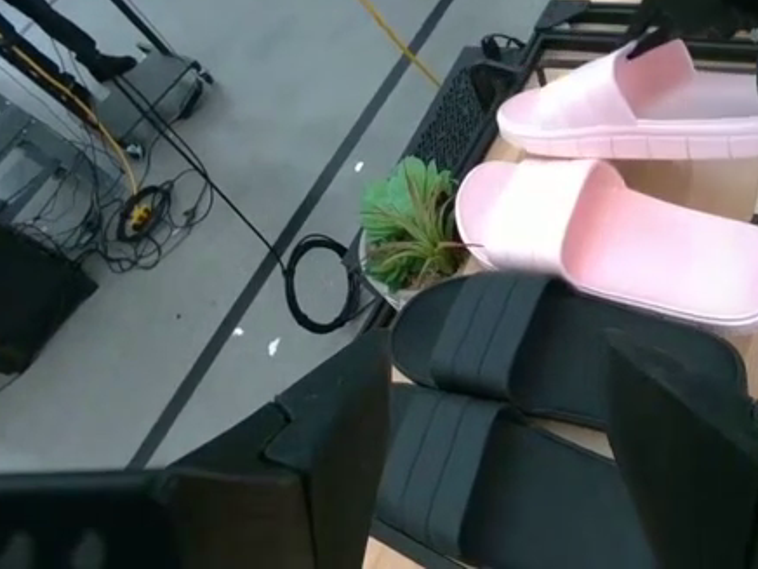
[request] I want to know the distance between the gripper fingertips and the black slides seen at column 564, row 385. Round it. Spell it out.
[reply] twenty-six centimetres
